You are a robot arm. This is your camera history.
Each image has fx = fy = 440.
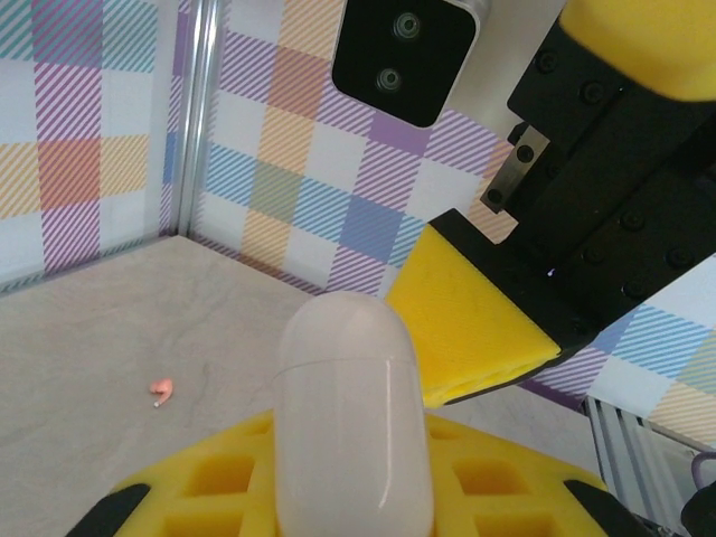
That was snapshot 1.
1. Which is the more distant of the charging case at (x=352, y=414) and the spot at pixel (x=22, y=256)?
spot at pixel (x=22, y=256)
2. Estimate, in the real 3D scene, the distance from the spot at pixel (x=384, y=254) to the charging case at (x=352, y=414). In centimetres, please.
65.6
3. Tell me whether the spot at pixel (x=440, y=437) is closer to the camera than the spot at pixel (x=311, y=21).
Yep
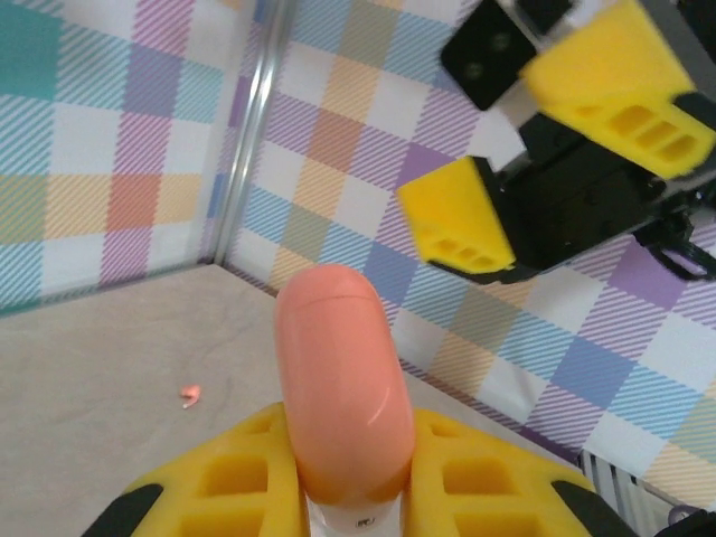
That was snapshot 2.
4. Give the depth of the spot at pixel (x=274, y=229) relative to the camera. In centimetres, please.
84.6
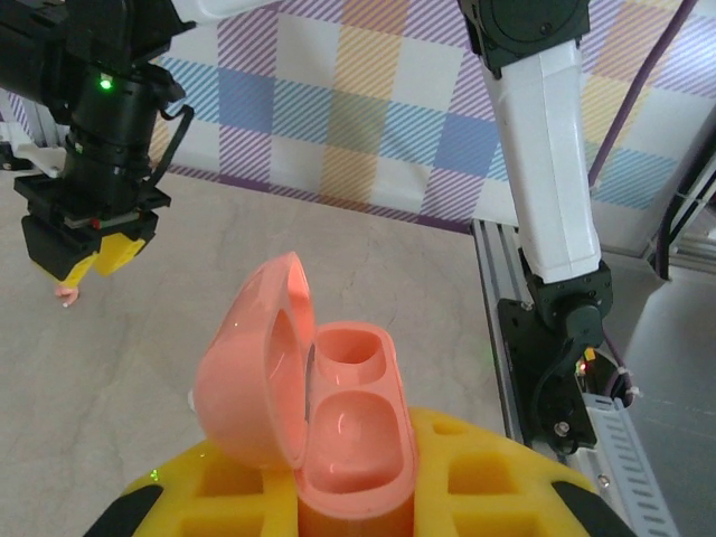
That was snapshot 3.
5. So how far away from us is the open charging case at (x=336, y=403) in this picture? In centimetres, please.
8.4
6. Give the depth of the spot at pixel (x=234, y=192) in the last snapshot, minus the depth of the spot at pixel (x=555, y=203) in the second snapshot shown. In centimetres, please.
48.6
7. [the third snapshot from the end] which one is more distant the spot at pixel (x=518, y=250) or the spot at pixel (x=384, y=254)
spot at pixel (x=384, y=254)
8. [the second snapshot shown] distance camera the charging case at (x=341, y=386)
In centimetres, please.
6.4
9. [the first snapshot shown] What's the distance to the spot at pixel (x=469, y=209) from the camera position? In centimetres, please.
63.8
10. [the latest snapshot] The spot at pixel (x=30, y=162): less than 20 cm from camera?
Nope
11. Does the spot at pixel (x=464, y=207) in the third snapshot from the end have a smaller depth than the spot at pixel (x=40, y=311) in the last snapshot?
Nope
